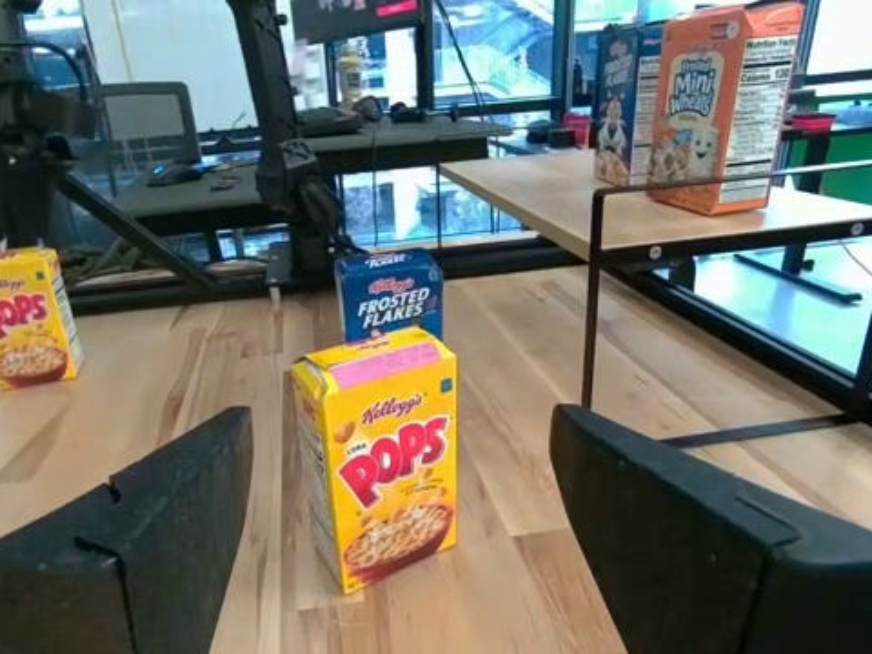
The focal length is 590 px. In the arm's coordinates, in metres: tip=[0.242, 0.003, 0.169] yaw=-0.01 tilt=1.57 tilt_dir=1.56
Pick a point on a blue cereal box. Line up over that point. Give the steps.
Blue cereal box: at (387, 282)
Spot straight below the gripper: below the picture
Offset right in the picture ≈ 0.010 m
Offset up in the picture ≈ 0.312 m
Picture right, in the arm's axes = (cos(yaw), sin(yaw)) = (cos(-0.01), sin(-0.01)) = (1.000, -0.010)
Picture up, in the arm's axes = (-sin(yaw), cos(yaw)) = (0.010, 1.000)
Move = offset right × picture right + offset up × picture up = 0.010 × (1.000, -0.010) + 0.312 × (0.010, 1.000) = (0.013, 0.312) m
Goal = tip + move = (0.242, 0.003) + (0.013, 0.312) = (0.255, 0.315) m
Distance to move = √(0.013² + 0.312²) = 0.312 m
Lined up already (within 0.02 m)? 0.312 ≥ 0.02, so no
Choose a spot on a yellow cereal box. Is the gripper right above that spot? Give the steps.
Yellow cereal box: at (375, 384)
Spot straight below the gripper: below the picture
Offset right in the picture ≈ -0.004 m
Offset up in the picture ≈ 0.149 m
Picture right, in the arm's axes = (cos(yaw), sin(yaw)) = (cos(-0.01), sin(-0.01)) = (1.000, -0.010)
Picture up, in the arm's axes = (-sin(yaw), cos(yaw)) = (0.010, 1.000)
Move = offset right × picture right + offset up × picture up = -0.004 × (1.000, -0.010) + 0.149 × (0.010, 1.000) = (-0.003, 0.149) m
Goal = tip + move = (0.242, 0.003) + (-0.003, 0.149) = (0.239, 0.152) m
Distance to move = √((-0.003)² + 0.149²) = 0.149 m
Lined up (within 0.02 m)? 0.149 ≥ 0.02, so no
